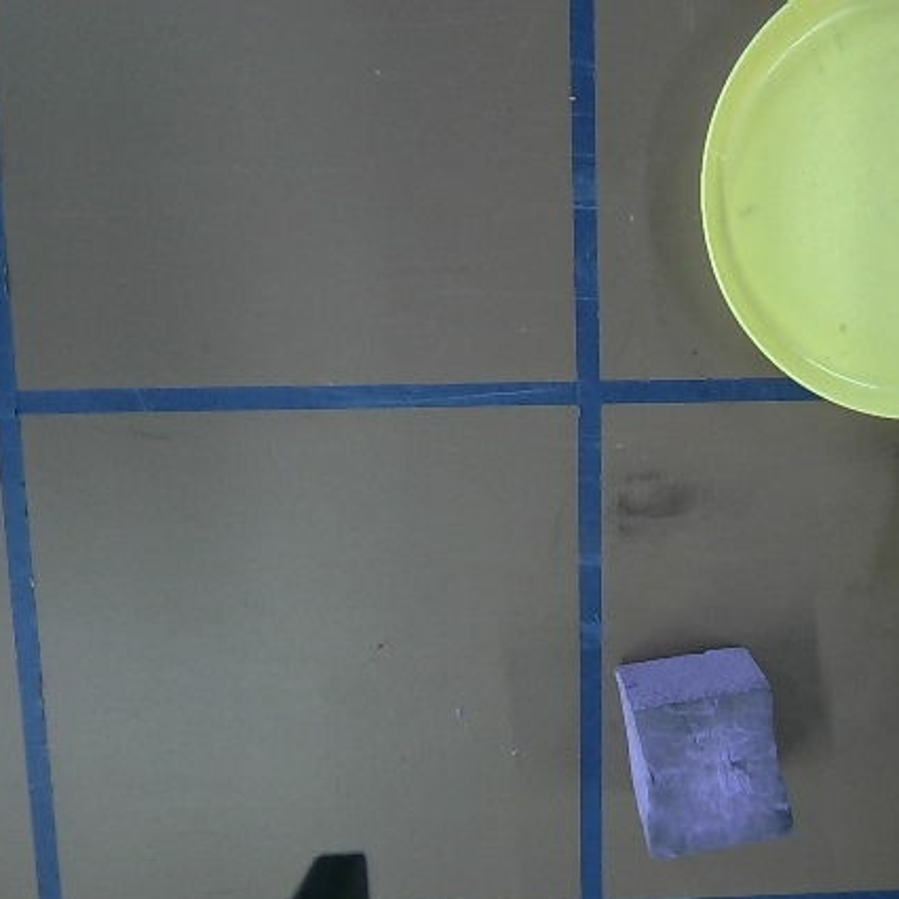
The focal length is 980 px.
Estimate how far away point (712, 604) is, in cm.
43.0
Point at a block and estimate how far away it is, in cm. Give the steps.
Pixel: (712, 792)
Endpoints: (687, 656), (720, 847)
Apparent span = sqrt((720 - 687)^2 + (847 - 656)^2) = 194 px
Physical span ≈ 7.8 cm
Depth = focal length * physical span / apparent span = 980 * 7.8 / 194 = 39.4 cm
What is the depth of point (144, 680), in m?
0.422
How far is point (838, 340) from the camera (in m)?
0.412
